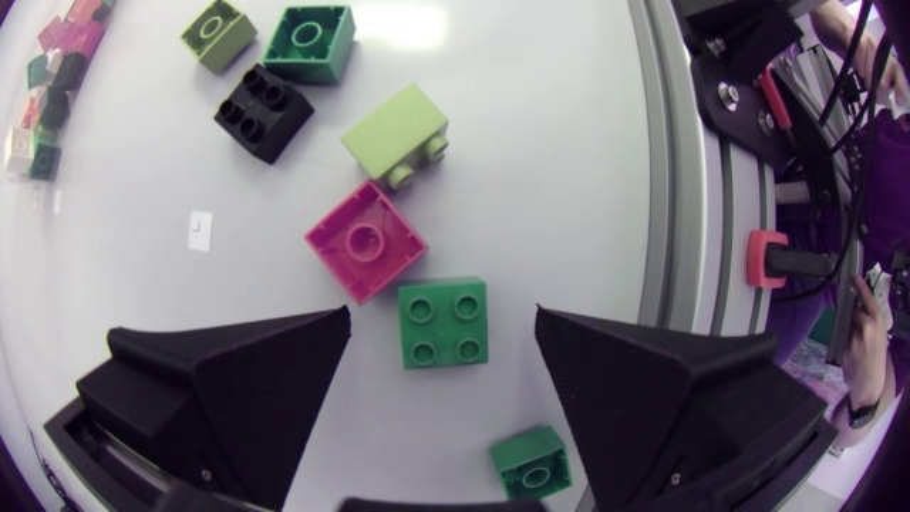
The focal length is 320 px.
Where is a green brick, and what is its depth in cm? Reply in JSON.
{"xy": [444, 330], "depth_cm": 11.1}
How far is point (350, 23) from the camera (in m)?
0.12
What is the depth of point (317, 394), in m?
0.08
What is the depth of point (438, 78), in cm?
13.3
